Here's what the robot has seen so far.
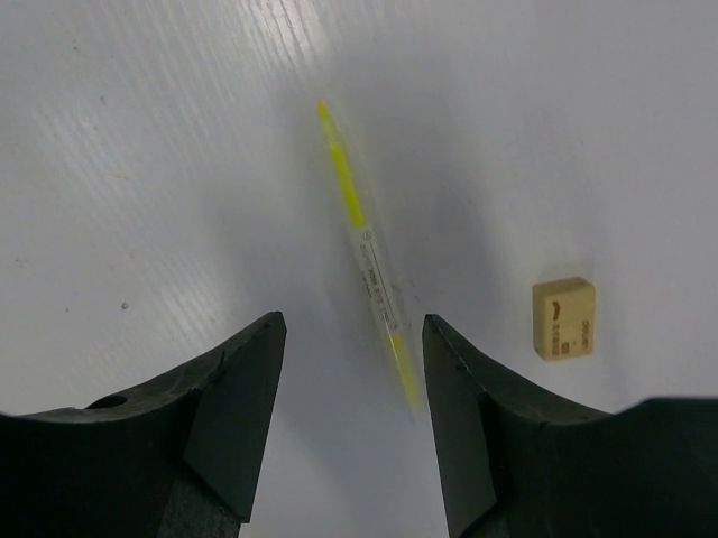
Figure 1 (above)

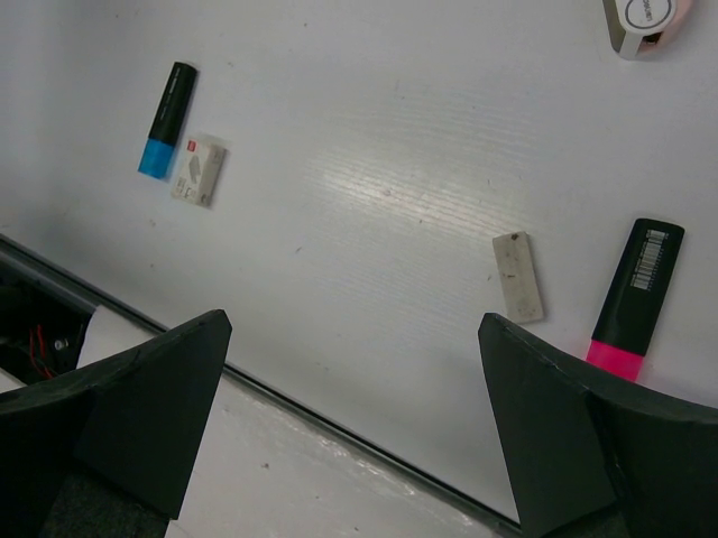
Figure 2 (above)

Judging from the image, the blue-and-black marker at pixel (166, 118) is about 4.1 inches long.
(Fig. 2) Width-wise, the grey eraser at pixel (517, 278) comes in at 0.8 inches.
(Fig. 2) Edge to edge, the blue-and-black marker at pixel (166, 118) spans 1.0 inches.
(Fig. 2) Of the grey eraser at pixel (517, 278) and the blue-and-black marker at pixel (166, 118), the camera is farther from the blue-and-black marker.
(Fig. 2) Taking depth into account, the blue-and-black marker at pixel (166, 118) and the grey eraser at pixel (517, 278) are 12.9 inches apart.
